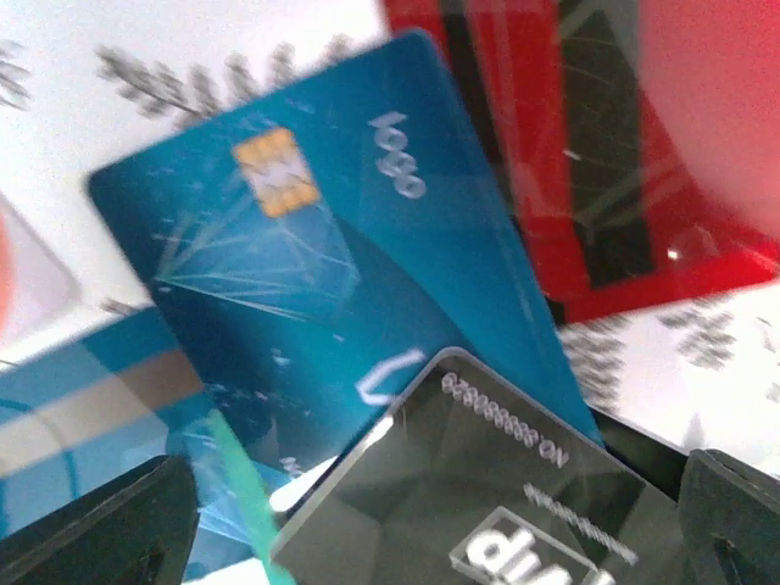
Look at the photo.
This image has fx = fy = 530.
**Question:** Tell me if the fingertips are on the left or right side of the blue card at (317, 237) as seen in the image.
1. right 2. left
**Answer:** 1. right

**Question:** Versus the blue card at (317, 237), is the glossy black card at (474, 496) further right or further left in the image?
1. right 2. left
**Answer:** 1. right

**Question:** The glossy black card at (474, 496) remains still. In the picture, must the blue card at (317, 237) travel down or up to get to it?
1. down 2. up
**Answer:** 1. down

